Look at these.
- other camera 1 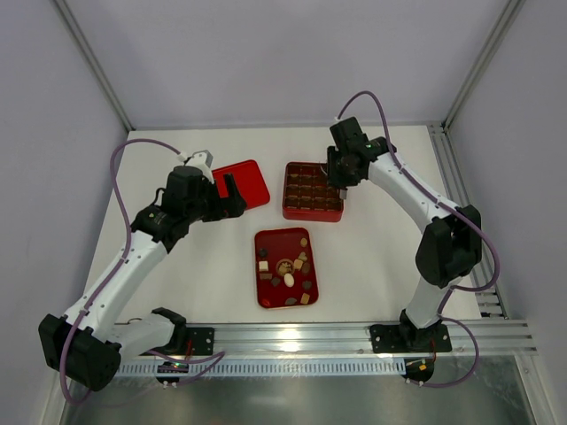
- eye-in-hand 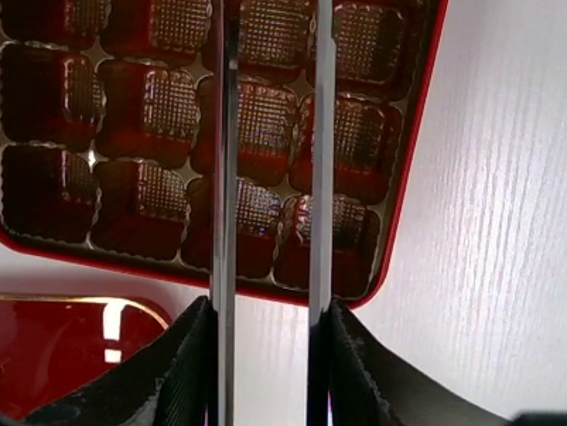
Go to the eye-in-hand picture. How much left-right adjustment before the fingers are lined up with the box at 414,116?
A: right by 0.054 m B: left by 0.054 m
A
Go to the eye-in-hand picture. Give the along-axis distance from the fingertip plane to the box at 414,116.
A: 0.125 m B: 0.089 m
B
